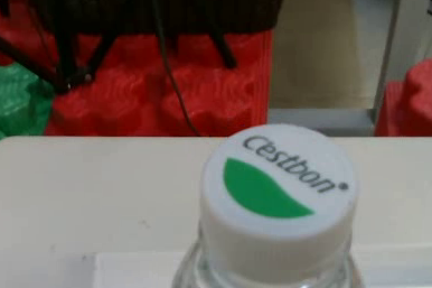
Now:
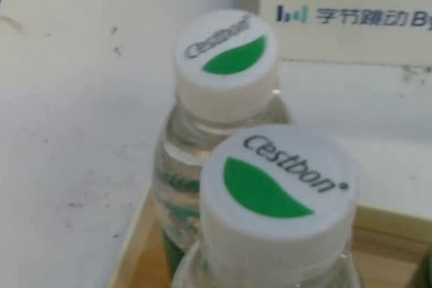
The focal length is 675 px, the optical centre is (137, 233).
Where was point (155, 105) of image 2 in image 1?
out of view
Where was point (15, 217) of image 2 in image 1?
out of view
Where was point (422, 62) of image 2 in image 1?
out of view
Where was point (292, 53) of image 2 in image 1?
out of view
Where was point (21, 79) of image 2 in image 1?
out of view
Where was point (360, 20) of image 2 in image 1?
out of view
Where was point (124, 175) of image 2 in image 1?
out of view
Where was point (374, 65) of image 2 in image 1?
out of view
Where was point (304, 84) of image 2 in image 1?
out of view
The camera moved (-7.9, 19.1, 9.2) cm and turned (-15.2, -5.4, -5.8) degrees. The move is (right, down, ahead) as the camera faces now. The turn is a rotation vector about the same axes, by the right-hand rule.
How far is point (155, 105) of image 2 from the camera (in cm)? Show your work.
Match in image 1: out of view, so can't triangulate
Depth by eye ≈ 43.6 cm
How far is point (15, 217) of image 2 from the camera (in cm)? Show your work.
Match in image 1: out of view, so can't triangulate
Depth by eye ≈ 41.0 cm
